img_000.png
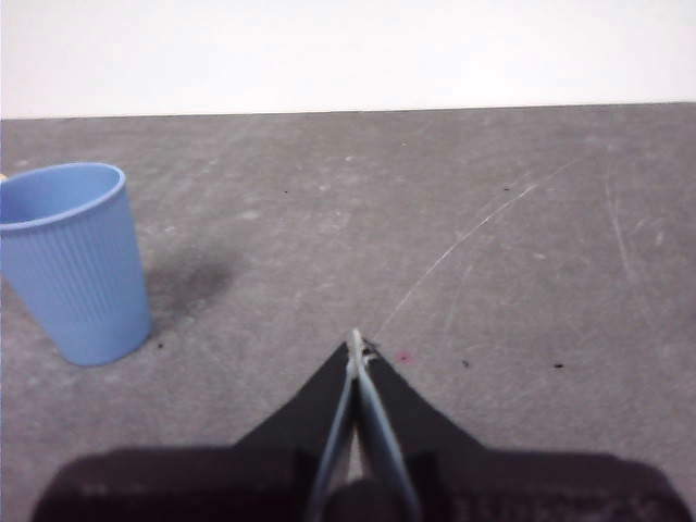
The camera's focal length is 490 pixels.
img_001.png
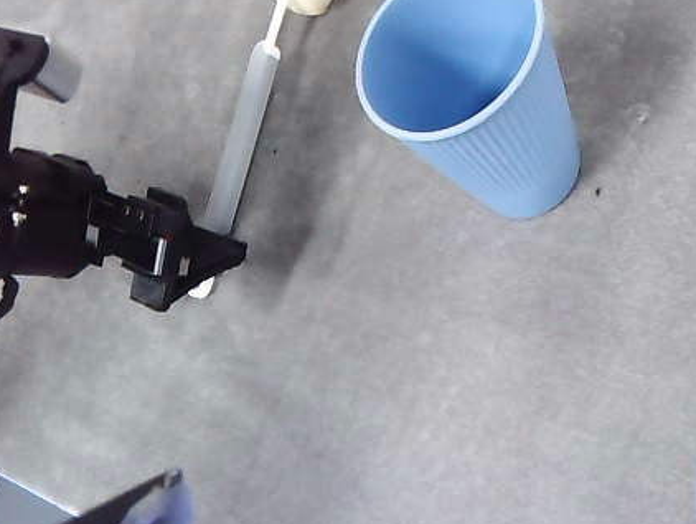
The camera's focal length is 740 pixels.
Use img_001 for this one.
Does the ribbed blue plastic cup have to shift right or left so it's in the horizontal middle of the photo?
left

